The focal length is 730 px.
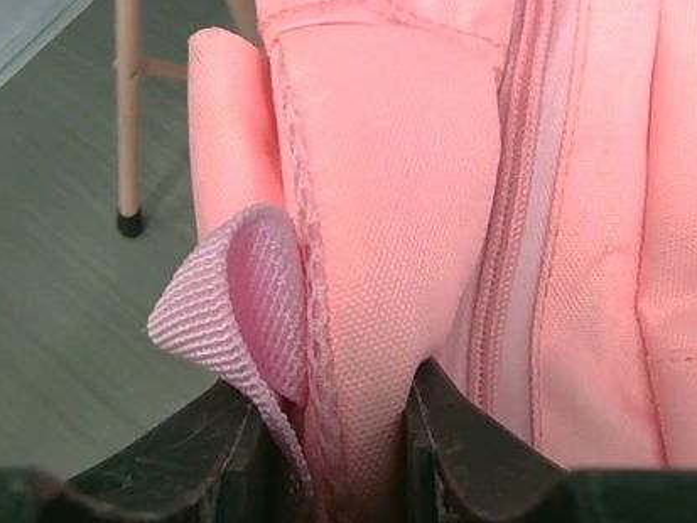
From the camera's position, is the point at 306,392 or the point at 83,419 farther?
the point at 83,419

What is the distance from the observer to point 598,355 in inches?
5.64

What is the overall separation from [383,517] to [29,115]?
24.41 inches

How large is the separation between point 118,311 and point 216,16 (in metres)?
0.282

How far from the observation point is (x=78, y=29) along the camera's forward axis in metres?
0.666

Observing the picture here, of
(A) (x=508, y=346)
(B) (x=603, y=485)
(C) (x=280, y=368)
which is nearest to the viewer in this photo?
(B) (x=603, y=485)

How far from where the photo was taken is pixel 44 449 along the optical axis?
0.514 m

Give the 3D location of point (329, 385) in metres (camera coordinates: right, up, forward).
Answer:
(-0.003, -0.018, 0.103)

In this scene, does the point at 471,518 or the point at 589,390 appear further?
the point at 589,390

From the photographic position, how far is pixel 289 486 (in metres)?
0.103

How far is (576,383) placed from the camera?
0.142 metres

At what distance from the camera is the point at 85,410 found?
1.711ft

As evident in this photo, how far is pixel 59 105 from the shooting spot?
24.92 inches

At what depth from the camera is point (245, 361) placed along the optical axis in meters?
0.097

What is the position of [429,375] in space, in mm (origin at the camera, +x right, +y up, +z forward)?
(13, -18, 117)

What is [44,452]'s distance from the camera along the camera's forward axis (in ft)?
1.680

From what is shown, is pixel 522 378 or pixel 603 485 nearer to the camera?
pixel 603 485

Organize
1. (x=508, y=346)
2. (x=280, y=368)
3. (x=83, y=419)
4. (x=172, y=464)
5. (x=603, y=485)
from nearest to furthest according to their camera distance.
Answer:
(x=603, y=485), (x=172, y=464), (x=280, y=368), (x=508, y=346), (x=83, y=419)

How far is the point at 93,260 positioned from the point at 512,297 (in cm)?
48.6

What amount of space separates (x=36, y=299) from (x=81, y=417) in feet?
0.344

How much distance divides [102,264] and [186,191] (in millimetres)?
87

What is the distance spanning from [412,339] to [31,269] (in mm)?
529

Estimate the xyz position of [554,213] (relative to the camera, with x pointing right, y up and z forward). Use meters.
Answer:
(0.040, 0.009, 0.141)
